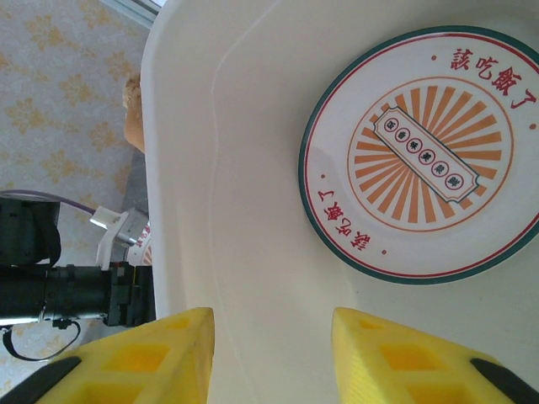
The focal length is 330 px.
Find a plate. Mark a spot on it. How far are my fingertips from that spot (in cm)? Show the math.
Where the fingertips would meet: at (274, 323), depth: about 9.3 cm
Plate: at (419, 166), depth: about 22.9 cm
Ahead = object depth - fingertip depth = 22.9 - 9.3 = 13.6 cm
Right of the fingertips: about 10.2 cm
Down from the fingertips: about -5.8 cm
Straight-line distance = sqrt(ahead^2 + right^2 + down^2) = sqrt(13.6^2 + 10.2^2 + (-5.8)^2) = 18.0 cm
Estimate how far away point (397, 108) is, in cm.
24.4
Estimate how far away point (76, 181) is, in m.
0.611
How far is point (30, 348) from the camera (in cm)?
60.5
